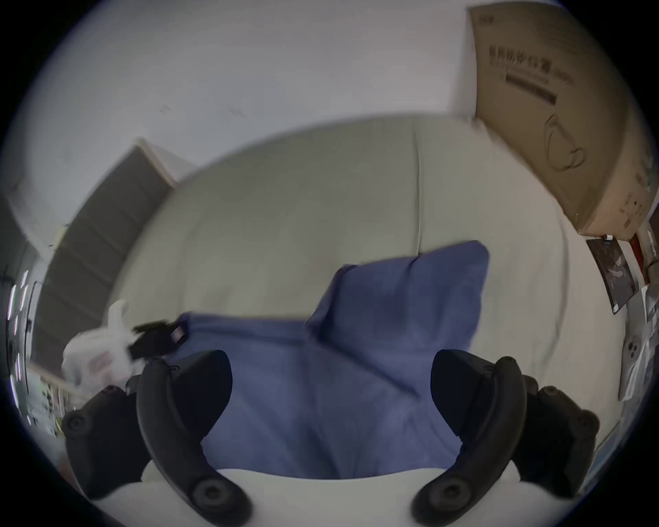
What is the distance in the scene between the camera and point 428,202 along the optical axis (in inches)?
10.79

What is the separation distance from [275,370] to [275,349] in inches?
1.01

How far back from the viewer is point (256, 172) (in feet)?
1.596

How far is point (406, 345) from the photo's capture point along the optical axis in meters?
0.173

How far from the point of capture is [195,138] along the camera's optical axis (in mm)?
637

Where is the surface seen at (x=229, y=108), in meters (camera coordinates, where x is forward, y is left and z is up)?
(0.545, 0.399, 0.619)

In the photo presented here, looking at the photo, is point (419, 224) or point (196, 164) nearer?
point (419, 224)

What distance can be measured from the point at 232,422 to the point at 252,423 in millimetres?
31

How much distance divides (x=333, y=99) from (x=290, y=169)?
38.1cm

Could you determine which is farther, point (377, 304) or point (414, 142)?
point (414, 142)

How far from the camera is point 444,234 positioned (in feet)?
0.778

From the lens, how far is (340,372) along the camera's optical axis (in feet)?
0.593

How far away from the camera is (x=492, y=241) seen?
0.211 m

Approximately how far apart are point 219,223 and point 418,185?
0.415 metres

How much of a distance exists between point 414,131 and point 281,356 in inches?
23.52

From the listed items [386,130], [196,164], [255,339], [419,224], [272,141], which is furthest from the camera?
[196,164]

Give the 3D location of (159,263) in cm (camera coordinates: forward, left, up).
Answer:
(39.4, 46.0, 0.1)

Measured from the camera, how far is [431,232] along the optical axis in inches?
9.62

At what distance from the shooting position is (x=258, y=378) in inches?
7.66

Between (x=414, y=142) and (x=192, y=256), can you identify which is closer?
(x=192, y=256)

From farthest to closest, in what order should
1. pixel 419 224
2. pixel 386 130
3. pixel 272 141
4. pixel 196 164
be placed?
pixel 196 164 > pixel 272 141 > pixel 386 130 > pixel 419 224

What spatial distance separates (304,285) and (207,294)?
7.01 inches

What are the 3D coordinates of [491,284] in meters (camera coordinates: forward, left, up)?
(0.184, -0.199, -0.025)
